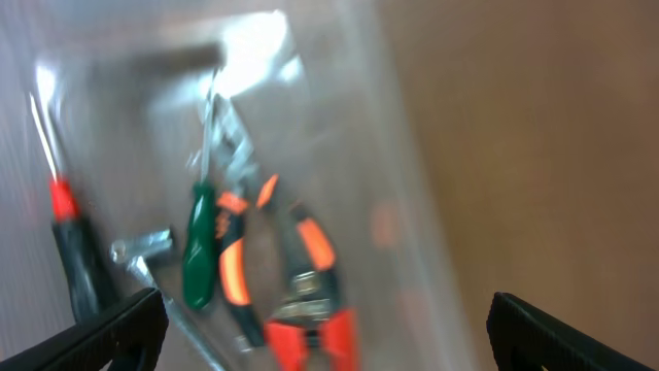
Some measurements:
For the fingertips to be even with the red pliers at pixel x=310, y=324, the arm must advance 60 mm.
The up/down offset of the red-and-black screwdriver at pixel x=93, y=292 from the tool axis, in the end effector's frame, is 51 mm down.
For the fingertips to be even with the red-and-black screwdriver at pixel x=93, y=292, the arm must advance 60 mm.
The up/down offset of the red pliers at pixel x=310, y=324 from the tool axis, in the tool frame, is 71 mm down.
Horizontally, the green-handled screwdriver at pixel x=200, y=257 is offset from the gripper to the left.
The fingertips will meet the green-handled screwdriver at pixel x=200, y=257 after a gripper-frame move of 66 mm left, 36 mm down and 70 mm forward.
